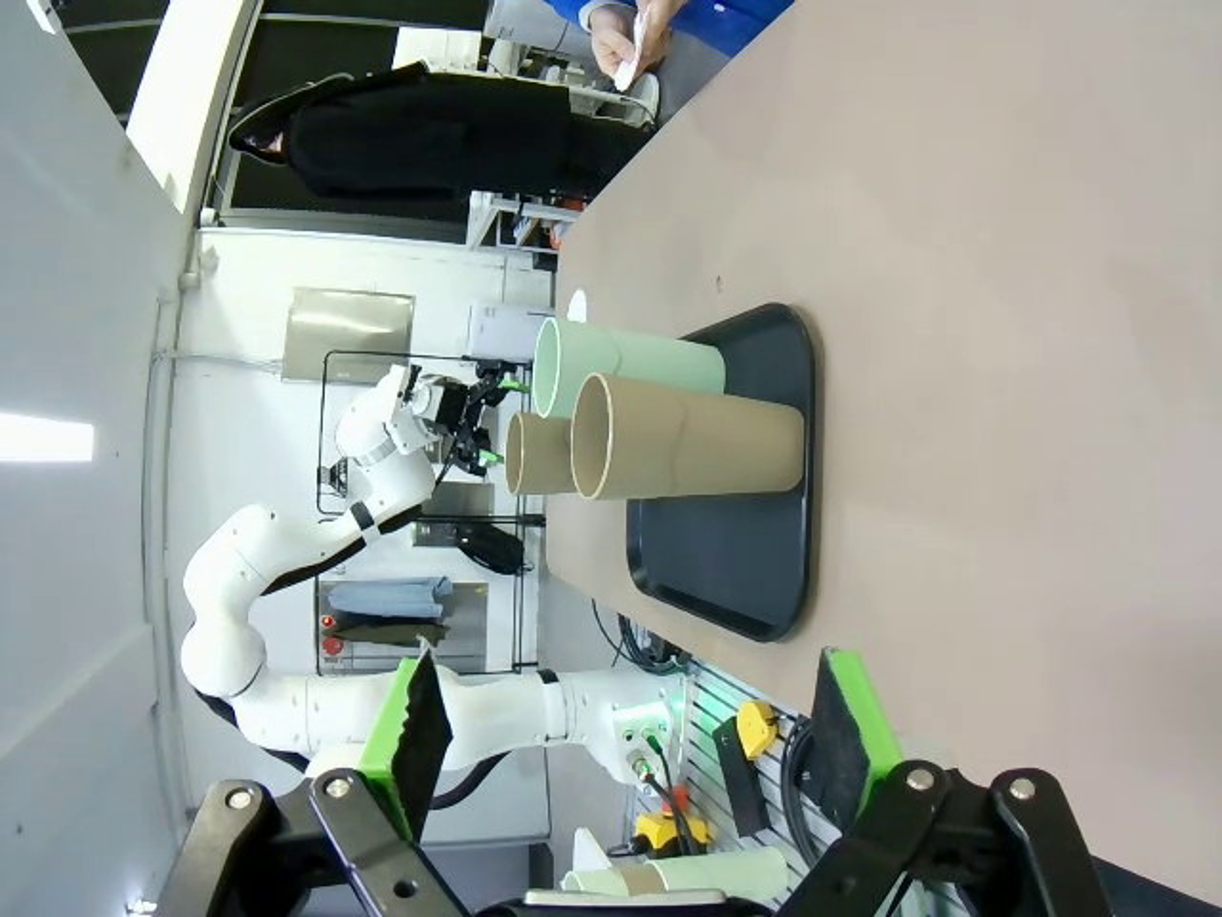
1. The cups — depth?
about 17.4 in
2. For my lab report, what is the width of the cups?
about 2.8 in
